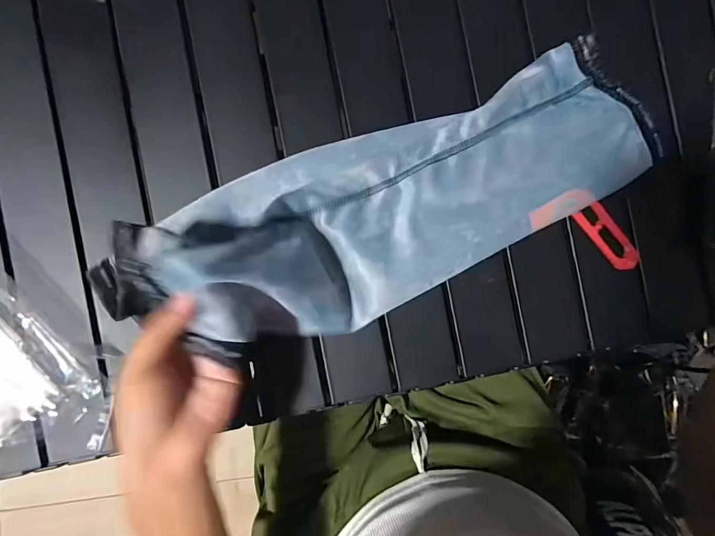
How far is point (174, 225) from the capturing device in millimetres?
325

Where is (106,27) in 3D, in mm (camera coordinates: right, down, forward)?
(-211, -203, 341)

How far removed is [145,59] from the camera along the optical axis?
1.116 ft

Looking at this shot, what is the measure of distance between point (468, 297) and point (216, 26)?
12.43 inches

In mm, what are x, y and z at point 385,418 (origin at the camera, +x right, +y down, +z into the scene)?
(30, 162, 436)

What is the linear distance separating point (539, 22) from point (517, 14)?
0.069ft

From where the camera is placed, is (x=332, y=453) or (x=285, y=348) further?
(x=332, y=453)

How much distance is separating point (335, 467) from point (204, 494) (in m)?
0.16

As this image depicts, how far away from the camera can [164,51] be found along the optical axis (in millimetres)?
339

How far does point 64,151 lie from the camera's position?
1.098 feet

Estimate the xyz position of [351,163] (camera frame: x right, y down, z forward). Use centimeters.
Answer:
(-0.5, -8.8, 34.0)

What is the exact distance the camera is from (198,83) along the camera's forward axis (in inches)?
13.36

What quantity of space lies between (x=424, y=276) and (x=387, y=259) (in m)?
0.03

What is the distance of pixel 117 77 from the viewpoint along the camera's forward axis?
0.34 metres

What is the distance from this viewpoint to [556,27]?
13.96 inches

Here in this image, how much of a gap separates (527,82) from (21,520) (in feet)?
3.60

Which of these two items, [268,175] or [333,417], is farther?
[333,417]

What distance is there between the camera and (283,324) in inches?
12.41

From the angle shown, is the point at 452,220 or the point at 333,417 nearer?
the point at 452,220

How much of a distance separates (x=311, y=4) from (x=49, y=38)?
0.22 m

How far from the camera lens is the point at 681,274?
0.38m
